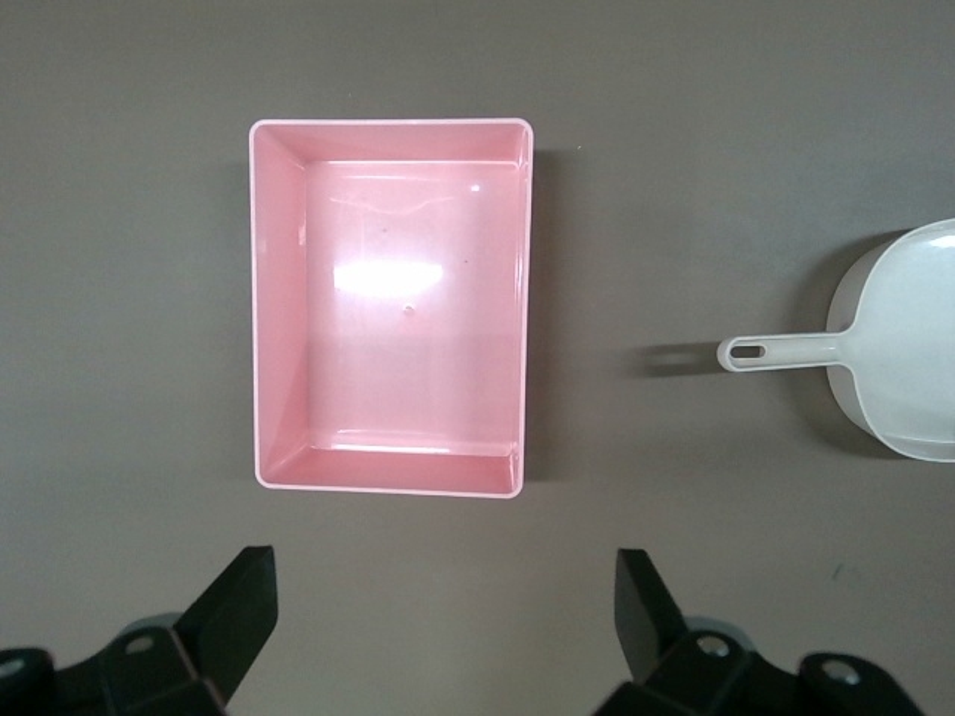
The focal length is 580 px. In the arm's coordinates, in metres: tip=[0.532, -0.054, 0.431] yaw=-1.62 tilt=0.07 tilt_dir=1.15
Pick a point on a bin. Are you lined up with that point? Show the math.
Bin: at (278, 299)
Going straight down, the gripper lands at: (502, 398)
Gap right in the image ≈ -0.211 m
Gap up in the image ≈ 0.104 m
Image right, in the arm's axes = (cos(yaw), sin(yaw)) = (cos(-1.62), sin(-1.62)) = (-0.049, -0.999)
Image up, in the arm's axes = (-sin(yaw), cos(yaw)) = (0.999, -0.049)
Move = gap right · image right + gap up · image up = -0.211 · (-0.049, -0.999) + 0.104 · (0.999, -0.049) = (0.114, 0.206) m
New position = tip + move = (0.532, -0.054) + (0.114, 0.206) = (0.646, 0.152) m
Distance to move = √(0.114² + 0.206²) = 0.235 m
Lined up (within 0.02 m)? 0.235 ≥ 0.02, so no
